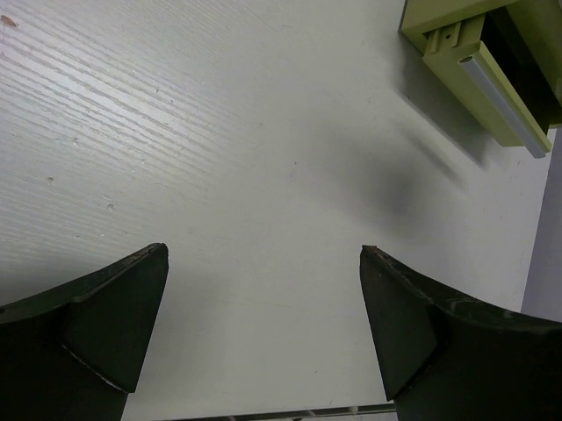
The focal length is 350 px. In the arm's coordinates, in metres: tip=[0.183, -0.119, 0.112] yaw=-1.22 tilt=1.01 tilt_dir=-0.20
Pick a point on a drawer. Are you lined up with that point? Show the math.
Drawer: pixel (479, 54)
Going straight down, the gripper lands at: (168, 229)
Offset right in the image ≈ 0.251 m
Offset up in the image ≈ 0.147 m
Image right, in the arm's axes = (cos(yaw), sin(yaw)) = (cos(-1.22), sin(-1.22)) = (0.344, -0.939)
Image up, in the arm's axes = (-sin(yaw), cos(yaw)) = (0.939, 0.344)
Move = offset right × image right + offset up × image up = 0.251 × (0.344, -0.939) + 0.147 × (0.939, 0.344) = (0.224, -0.185) m
Goal = tip + move = (0.183, -0.119) + (0.224, -0.185) = (0.407, -0.304) m
Length of the move = √(0.224² + (-0.185)²) = 0.291 m
Lined up (within 0.02 m)? 0.291 ≥ 0.02, so no
